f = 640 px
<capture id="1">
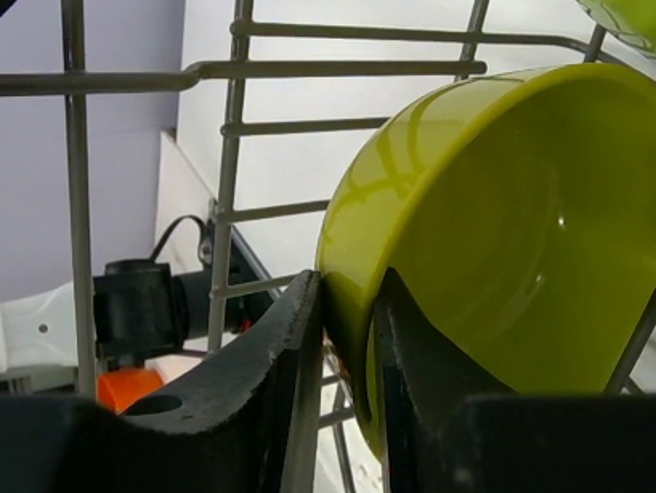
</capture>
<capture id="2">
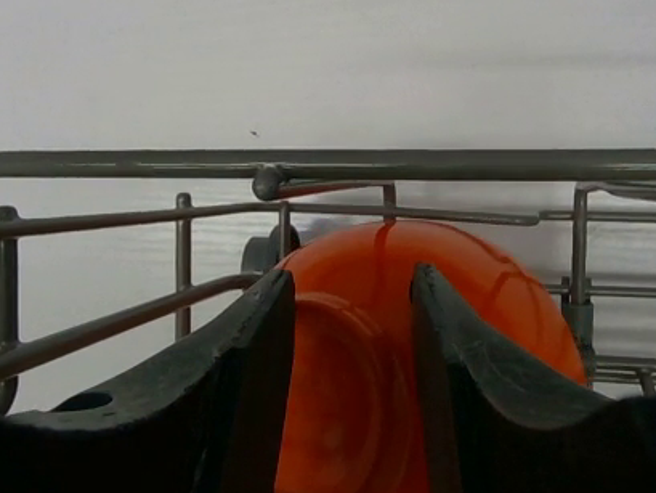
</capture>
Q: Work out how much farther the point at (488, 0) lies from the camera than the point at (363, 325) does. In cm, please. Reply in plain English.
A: Along the depth axis, the point at (488, 0) lies beyond the point at (363, 325) by 10.3 centimetres.
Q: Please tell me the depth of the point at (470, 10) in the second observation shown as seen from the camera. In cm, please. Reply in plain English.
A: The picture puts the point at (470, 10) in the second observation shown at a depth of 23.8 centimetres.
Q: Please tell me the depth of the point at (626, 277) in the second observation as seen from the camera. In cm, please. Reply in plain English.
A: The point at (626, 277) in the second observation has a depth from the camera of 22.9 centimetres.
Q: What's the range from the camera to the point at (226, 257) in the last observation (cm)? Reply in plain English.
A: The distance between the lens and the point at (226, 257) in the last observation is 27.7 centimetres.
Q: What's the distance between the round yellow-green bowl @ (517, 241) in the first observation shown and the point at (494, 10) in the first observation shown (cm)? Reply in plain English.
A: The distance of the round yellow-green bowl @ (517, 241) in the first observation shown from the point at (494, 10) in the first observation shown is about 13.3 centimetres.
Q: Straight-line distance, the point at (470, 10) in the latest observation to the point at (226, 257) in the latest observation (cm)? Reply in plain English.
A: The point at (470, 10) in the latest observation and the point at (226, 257) in the latest observation sit about 14.3 centimetres from each other.
